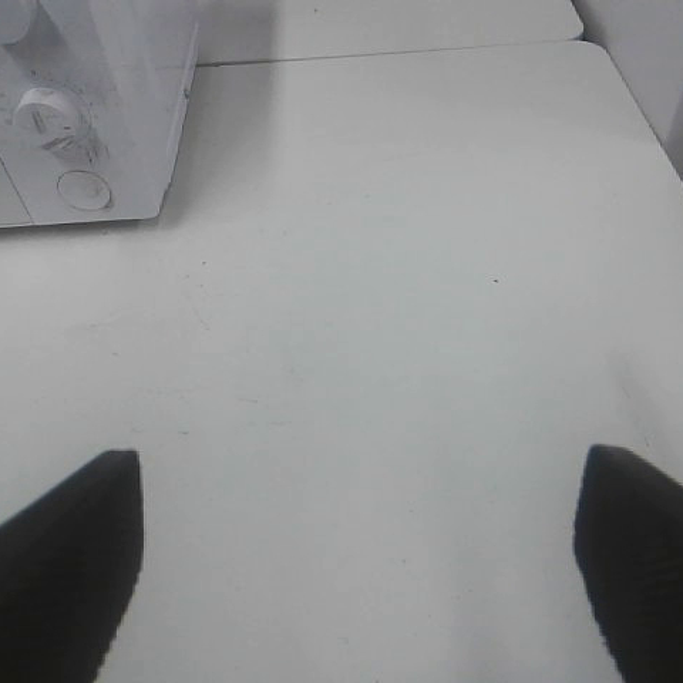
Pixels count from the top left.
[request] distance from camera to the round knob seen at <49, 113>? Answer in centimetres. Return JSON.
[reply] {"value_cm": 44.0}
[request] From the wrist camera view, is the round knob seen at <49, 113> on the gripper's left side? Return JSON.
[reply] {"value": true}
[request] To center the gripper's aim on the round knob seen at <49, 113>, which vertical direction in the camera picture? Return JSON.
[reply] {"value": "up"}
